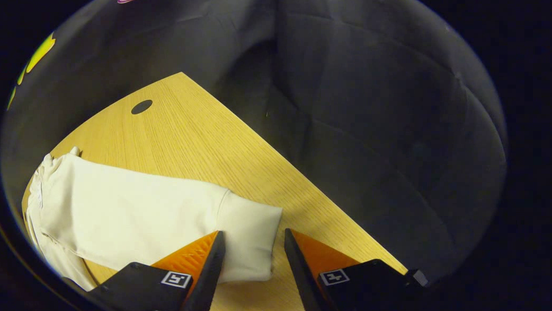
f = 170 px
ok so point (365,180) and the light wooden table at pixel (189,136), which one is further away from the camera in this shot point (365,180)
What's the extra depth of point (312,171) beyond point (114,123)? Give it in cm. Roughly is fine. Say it as you would aloud. thirty-five centimetres
What distance separates point (276,274) from the camera? Give it in cm. Roughly is fine. Say it as you would aloud. twelve centimetres
what is distance of point (367,122) to the camera
Give it in cm. Roughly is fine. Say it as you would aloud. thirty-seven centimetres
How far does point (312,171) sit from the light wooden table at pixel (189,136)? Give it in cm. Roughly is fine. Say it as you would aloud. forty-six centimetres
Tell me the distance from the viewpoint to point (275,46). Give it in cm. Roughly is fine. Say it as you would aloud. forty-six centimetres
what depth is point (382,70) at
Give it in cm. Roughly is fine. Say it as you would aloud. twenty-seven centimetres
